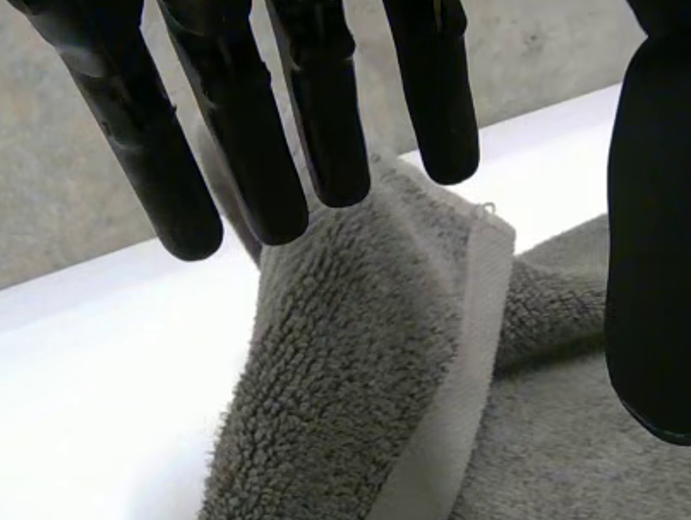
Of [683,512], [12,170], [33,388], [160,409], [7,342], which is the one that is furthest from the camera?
[12,170]

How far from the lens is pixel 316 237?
0.189m

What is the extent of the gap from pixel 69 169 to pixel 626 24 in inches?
24.89

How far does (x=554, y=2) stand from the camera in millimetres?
760

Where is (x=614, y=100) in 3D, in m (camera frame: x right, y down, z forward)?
(0.291, -0.173, 0.716)

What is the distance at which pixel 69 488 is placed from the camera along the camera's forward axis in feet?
0.934

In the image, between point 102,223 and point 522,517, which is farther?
point 102,223

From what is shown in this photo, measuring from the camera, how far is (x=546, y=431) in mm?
198

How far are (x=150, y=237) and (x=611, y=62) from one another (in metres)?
0.563

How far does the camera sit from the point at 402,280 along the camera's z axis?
0.194 meters

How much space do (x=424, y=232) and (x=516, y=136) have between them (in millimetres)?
505

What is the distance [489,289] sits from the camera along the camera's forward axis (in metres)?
0.215

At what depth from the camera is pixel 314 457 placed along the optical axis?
0.550 ft

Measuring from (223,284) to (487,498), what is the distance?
32.8 cm

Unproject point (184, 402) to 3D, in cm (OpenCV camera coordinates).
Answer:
(-7.6, 6.8, 32.7)

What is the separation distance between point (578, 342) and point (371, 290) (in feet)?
0.278

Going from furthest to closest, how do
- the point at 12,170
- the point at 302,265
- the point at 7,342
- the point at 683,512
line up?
the point at 12,170
the point at 7,342
the point at 302,265
the point at 683,512

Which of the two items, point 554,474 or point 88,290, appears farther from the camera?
point 88,290

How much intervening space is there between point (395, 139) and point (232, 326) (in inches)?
15.64

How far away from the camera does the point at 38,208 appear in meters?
0.657

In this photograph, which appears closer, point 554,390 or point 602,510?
point 602,510

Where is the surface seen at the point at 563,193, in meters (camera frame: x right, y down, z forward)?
(0.153, -0.047, 0.465)

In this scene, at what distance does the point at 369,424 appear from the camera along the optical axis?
176 mm
